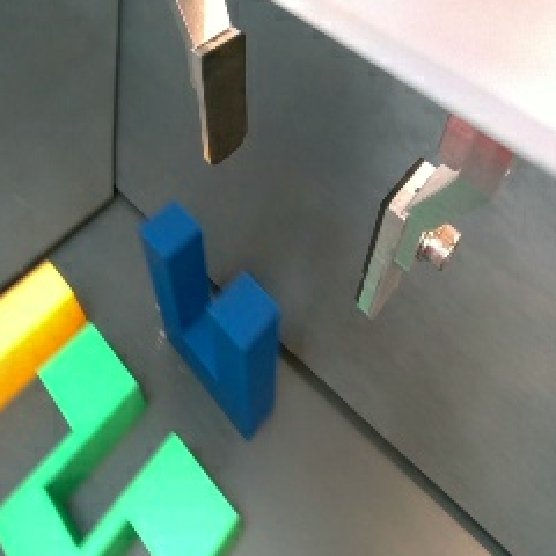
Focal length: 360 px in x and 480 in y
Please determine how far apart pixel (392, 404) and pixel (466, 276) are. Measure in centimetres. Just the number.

8.5

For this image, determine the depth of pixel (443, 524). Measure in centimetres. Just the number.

25.0

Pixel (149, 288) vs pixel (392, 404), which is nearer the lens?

pixel (392, 404)

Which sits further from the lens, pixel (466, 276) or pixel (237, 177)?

pixel (237, 177)

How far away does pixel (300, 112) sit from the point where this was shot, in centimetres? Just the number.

30.3

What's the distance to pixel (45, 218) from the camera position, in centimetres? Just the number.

34.3

